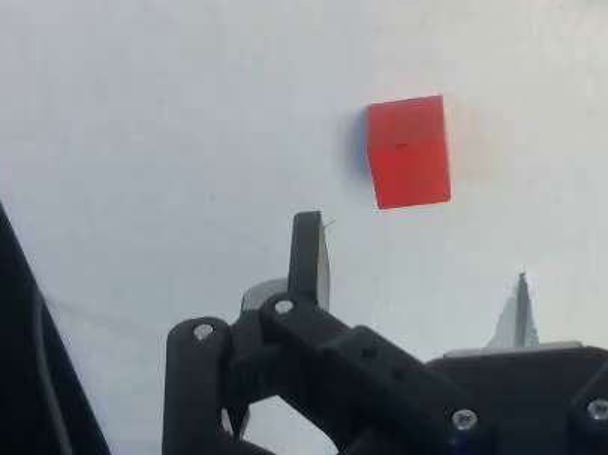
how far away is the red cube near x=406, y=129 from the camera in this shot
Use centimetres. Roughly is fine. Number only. 57
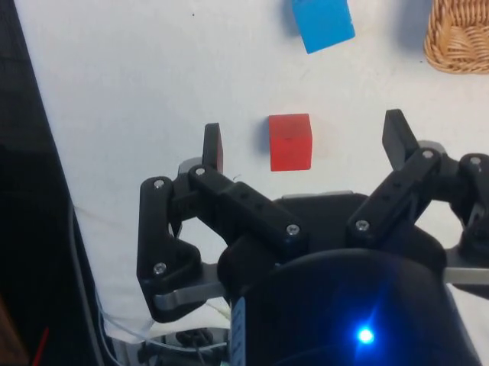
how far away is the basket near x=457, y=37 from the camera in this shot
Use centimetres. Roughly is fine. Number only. 46
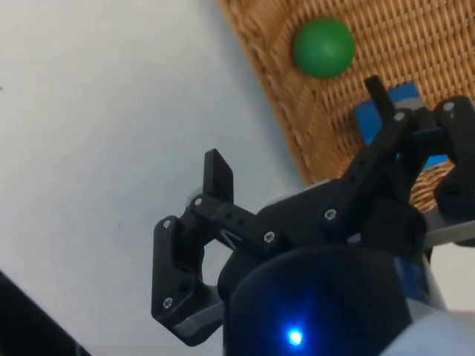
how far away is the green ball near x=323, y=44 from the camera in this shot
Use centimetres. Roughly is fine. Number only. 32
